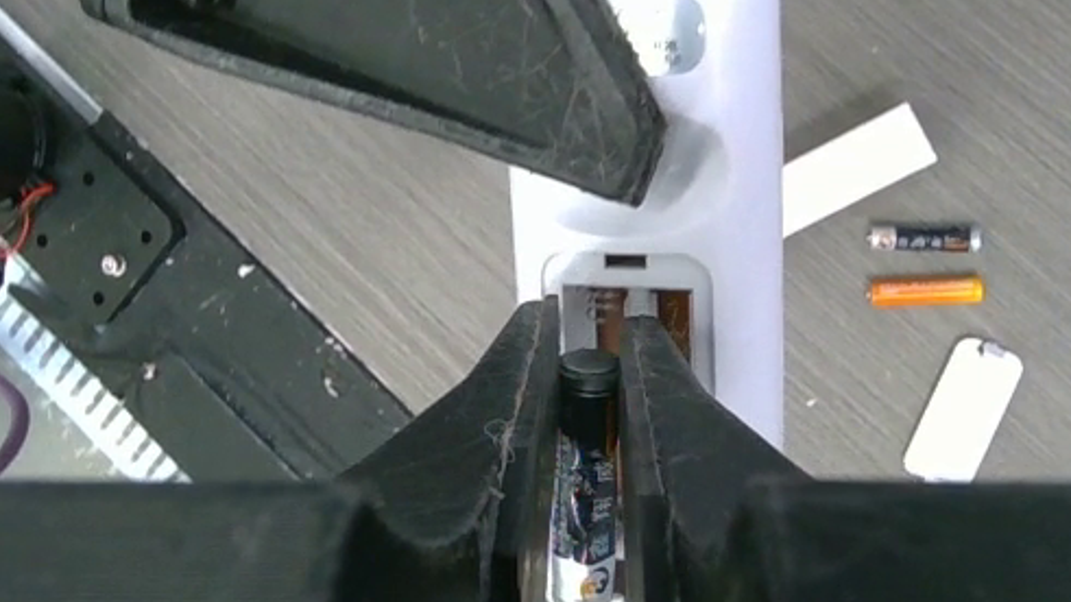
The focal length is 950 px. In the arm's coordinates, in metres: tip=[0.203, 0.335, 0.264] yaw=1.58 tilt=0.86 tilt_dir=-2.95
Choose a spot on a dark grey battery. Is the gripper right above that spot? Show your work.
Dark grey battery: pixel (585, 496)
Where the gripper would land: (587, 327)
Offset right in the image ≈ 0.002 m
Offset up in the image ≈ -0.023 m
Image right, in the arm's axes = (cos(yaw), sin(yaw)) = (cos(1.58), sin(1.58)) = (-0.009, 1.000)
Image up, in the arm's axes = (-sin(yaw), cos(yaw)) = (-1.000, -0.009)
Move = offset right · image right + offset up · image up = 0.002 · (-0.009, 1.000) + (-0.023) · (-1.000, -0.009) = (0.023, 0.002) m
New position = tip + move = (0.203, 0.335) + (0.023, 0.002) = (0.226, 0.337) m
Length of the move = √(0.023² + 0.002²) = 0.023 m
Lined up (within 0.02 m)? 0.023 ≥ 0.02, so no
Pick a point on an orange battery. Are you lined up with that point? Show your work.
Orange battery: pixel (899, 293)
Where the gripper would land: (587, 327)
Offset right in the image ≈ 0.070 m
Offset up in the image ≈ -0.020 m (measured in the arm's xy plane; from this camera angle, the point appears above the landing spot)
Image right, in the arm's axes = (cos(yaw), sin(yaw)) = (cos(1.58), sin(1.58)) = (-0.009, 1.000)
Image up, in the arm's axes = (-sin(yaw), cos(yaw)) = (-1.000, -0.009)
Move = offset right · image right + offset up · image up = 0.070 · (-0.009, 1.000) + (-0.020) · (-1.000, -0.009) = (0.019, 0.070) m
New position = tip + move = (0.203, 0.335) + (0.019, 0.070) = (0.222, 0.405) m
Length of the move = √(0.019² + 0.070²) = 0.073 m
Lined up (within 0.02 m)? 0.073 ≥ 0.02, so no
